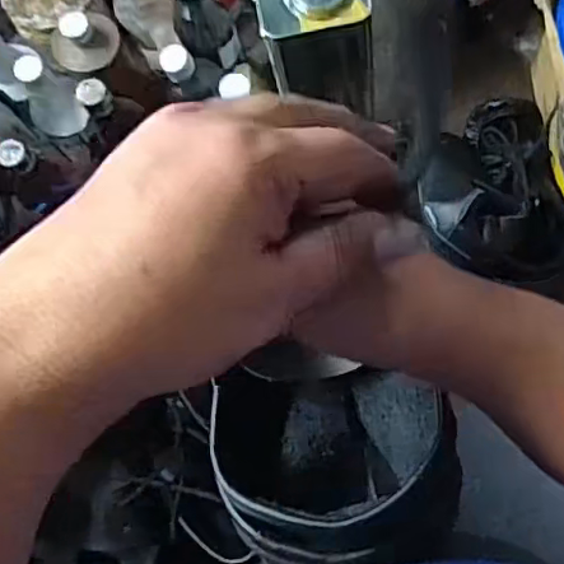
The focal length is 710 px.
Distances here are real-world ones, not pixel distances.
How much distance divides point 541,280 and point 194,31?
480 millimetres

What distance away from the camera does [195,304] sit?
19.3cm

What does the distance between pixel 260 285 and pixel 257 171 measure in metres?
0.03

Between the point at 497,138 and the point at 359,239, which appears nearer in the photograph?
the point at 359,239

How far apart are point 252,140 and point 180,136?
0.02m

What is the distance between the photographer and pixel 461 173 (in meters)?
0.73

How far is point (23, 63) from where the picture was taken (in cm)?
78.2

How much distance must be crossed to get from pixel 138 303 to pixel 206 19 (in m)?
0.73

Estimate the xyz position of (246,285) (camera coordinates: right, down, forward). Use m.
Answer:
(-0.009, 0.002, 0.201)

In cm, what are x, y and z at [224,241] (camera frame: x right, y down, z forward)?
(-1.4, -1.0, 19.4)

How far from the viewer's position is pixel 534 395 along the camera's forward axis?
0.25 meters

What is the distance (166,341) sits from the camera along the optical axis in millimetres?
192

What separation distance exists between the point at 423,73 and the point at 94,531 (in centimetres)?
64.6

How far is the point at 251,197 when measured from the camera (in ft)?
0.65

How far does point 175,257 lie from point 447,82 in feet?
2.56

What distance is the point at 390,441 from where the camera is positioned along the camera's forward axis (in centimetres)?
36.0

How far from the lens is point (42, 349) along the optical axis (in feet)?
0.59

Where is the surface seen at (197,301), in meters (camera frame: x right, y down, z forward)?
(-0.021, 0.006, 0.193)

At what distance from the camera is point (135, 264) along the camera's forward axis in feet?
0.61
